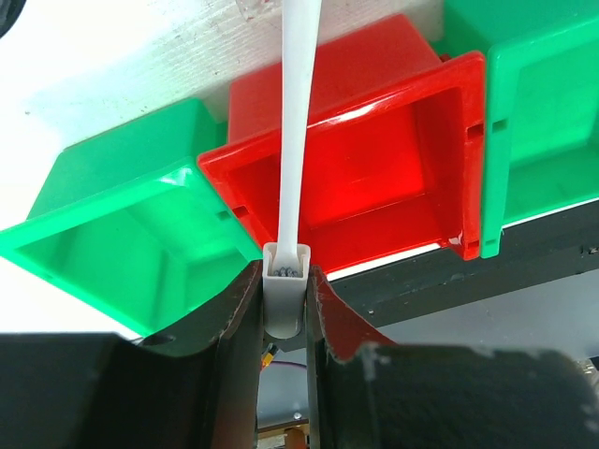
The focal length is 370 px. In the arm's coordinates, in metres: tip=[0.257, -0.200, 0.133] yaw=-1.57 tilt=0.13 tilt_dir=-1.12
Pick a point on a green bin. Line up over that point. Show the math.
Green bin: at (127, 228)
Going straight down, the gripper lands at: (270, 115)
Offset right in the image ≈ -0.112 m
Offset up in the image ≈ -0.079 m
Image right, in the arm's axes = (cos(yaw), sin(yaw)) = (cos(-1.57), sin(-1.57)) = (0.001, -1.000)
Image up, in the arm's axes = (-sin(yaw), cos(yaw)) = (1.000, 0.001)
Move = offset right × image right + offset up × image up = -0.112 × (0.001, -1.000) + (-0.079) × (1.000, 0.001) = (-0.079, 0.112) m
Goal = tip + move = (0.257, -0.200) + (-0.079, 0.112) = (0.178, -0.088) m
Length of the move = √((-0.079)² + 0.112²) = 0.137 m
Lined up to begin with (within 0.02 m)? 0.137 ≥ 0.02, so no
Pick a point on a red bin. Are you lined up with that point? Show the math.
Red bin: at (394, 163)
Going straight down, the gripper lands at: (270, 115)
Offset right in the image ≈ 0.088 m
Offset up in the image ≈ -0.043 m
Image right, in the arm's axes = (cos(yaw), sin(yaw)) = (cos(-1.57), sin(-1.57)) = (0.001, -1.000)
Image up, in the arm's axes = (-sin(yaw), cos(yaw)) = (1.000, 0.001)
Move = offset right × image right + offset up × image up = 0.088 × (0.001, -1.000) + (-0.043) × (1.000, 0.001) = (-0.043, -0.088) m
Goal = tip + move = (0.257, -0.200) + (-0.043, -0.088) = (0.214, -0.288) m
Length of the move = √((-0.043)² + (-0.088)²) = 0.098 m
Lined up (within 0.02 m)? 0.098 ≥ 0.02, so no
